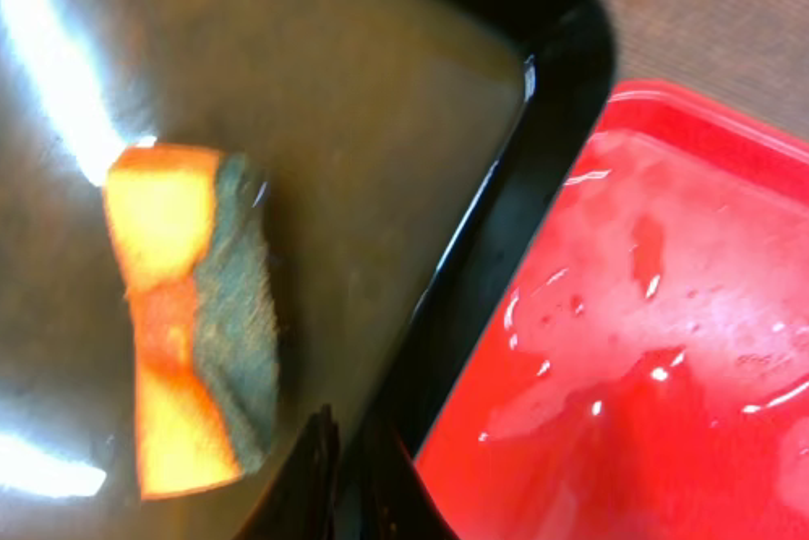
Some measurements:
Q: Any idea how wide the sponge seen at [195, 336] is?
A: 3.6 cm
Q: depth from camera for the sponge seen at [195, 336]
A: 13.3 cm
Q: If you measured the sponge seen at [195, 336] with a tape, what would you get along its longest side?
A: 8.3 cm
